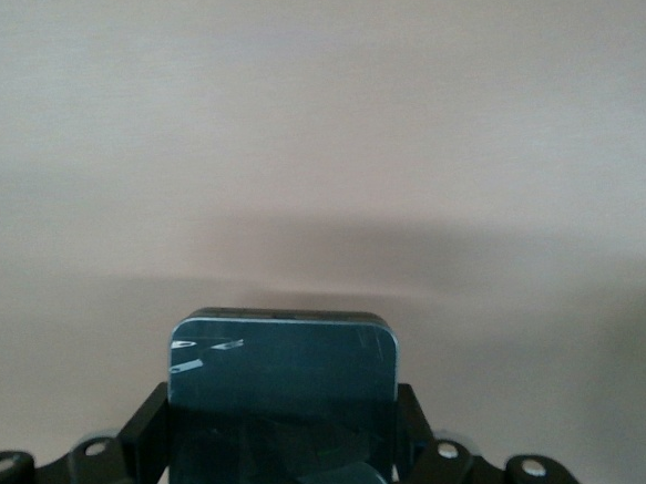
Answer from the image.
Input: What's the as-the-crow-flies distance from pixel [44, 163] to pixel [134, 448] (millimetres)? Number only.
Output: 146
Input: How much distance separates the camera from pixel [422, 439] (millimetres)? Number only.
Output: 117
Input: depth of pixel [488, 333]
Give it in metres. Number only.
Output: 0.226
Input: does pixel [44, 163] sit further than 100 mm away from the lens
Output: yes
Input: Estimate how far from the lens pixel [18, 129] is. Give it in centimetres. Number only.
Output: 19.3
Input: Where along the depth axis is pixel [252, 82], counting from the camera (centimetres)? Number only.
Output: 19.7
